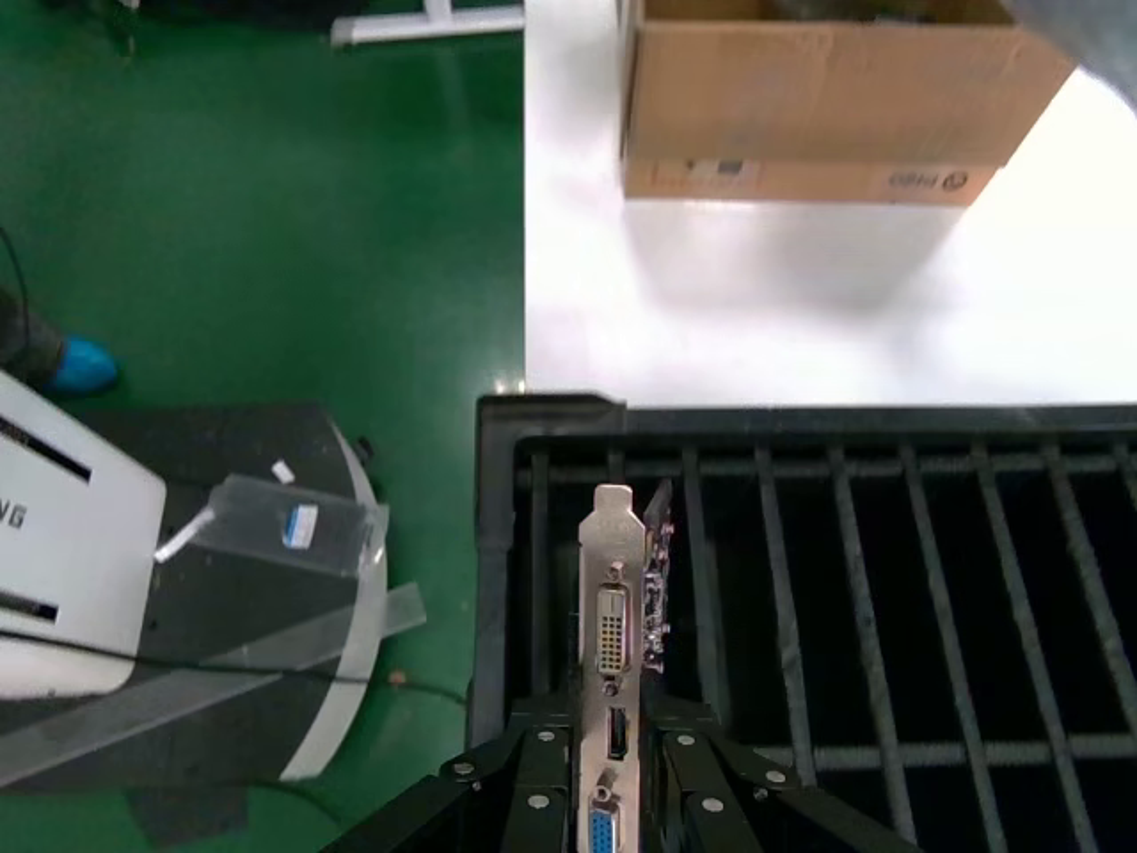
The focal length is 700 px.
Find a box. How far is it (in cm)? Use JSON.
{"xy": [748, 105], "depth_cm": 50.9}
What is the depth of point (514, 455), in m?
0.34
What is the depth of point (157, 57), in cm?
169.1
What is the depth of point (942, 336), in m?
0.55
